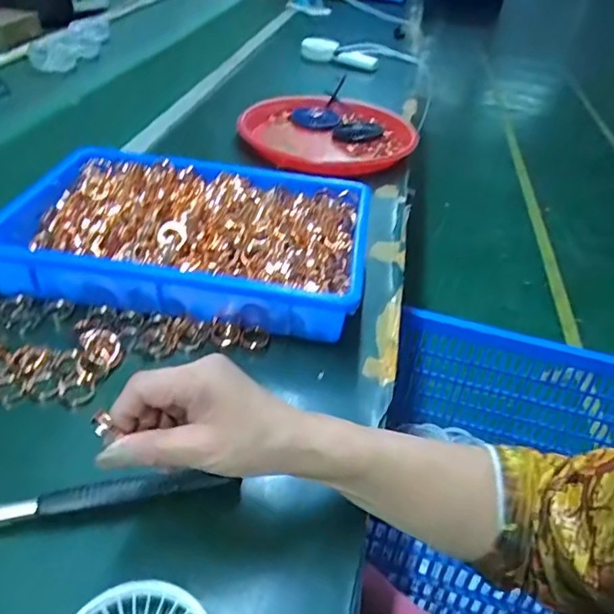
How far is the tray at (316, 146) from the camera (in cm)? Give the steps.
Edges: (237, 124), (416, 147)
Real span ≈ 29.6 cm
Span in pixels = √((416 - 237)² + (147 - 124)²) = 180 px
Focal length ≈ 540 px
Depth = focal length · real span / span in pixels = 540 · 29.6 / 180 = 88.8 cm
